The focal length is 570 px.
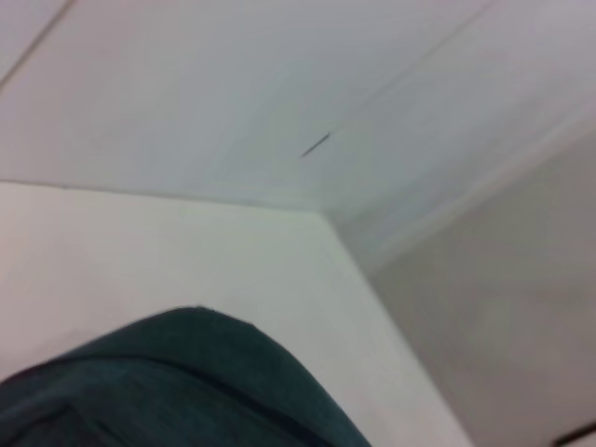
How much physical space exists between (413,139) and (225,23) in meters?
0.480

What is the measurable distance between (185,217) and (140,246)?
0.095 m

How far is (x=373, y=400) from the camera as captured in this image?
0.709 m

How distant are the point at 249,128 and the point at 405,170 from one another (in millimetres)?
459

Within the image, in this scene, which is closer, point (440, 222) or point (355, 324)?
point (355, 324)

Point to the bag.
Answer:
[187,382]

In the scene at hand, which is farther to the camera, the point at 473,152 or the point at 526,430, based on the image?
the point at 526,430

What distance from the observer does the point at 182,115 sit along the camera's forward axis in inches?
19.15

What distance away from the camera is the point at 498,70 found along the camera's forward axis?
2.491 feet

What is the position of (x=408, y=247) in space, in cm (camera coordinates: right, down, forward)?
(34.9, 6.2, 170.8)

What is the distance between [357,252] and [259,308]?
768 millimetres

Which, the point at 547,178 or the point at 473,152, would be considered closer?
the point at 473,152

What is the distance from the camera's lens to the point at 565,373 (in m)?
1.620

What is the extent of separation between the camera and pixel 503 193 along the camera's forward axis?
1652mm

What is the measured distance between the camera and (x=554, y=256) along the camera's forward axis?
1.611 m

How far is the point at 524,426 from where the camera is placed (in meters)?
1.673

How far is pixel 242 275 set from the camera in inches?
25.12

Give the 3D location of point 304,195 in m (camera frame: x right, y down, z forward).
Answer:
(0.017, -0.046, 0.814)
